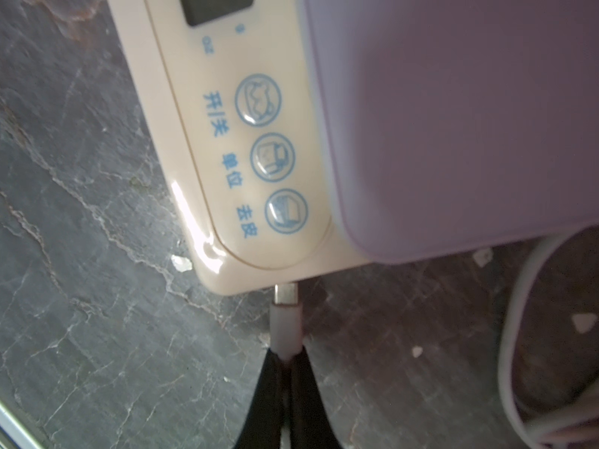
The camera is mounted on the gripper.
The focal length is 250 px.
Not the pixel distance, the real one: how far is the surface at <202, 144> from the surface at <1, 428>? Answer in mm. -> My estimate is 174 mm.
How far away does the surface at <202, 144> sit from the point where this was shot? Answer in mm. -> About 67 mm.
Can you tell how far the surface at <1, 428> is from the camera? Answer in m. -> Roughly 0.114 m from the viewpoint.
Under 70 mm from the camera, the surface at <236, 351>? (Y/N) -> N
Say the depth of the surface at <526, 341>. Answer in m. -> Roughly 0.109 m.
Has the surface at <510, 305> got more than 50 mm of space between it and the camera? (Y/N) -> Y
